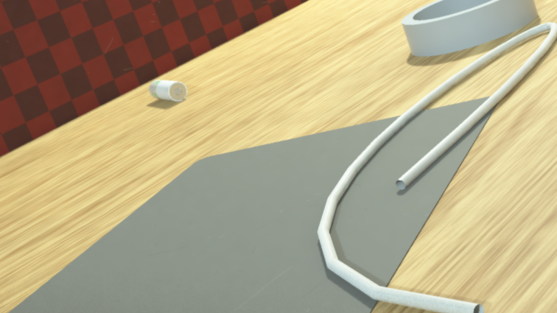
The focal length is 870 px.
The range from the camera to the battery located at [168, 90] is 800 millimetres.
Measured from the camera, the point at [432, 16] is 667 millimetres away.
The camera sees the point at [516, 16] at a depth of 596 millimetres.
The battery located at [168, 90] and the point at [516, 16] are 334 millimetres apart.
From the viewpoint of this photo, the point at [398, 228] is 345 millimetres away.
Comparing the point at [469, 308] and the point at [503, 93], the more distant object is the point at [503, 93].
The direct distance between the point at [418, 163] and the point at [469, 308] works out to 141 millimetres.
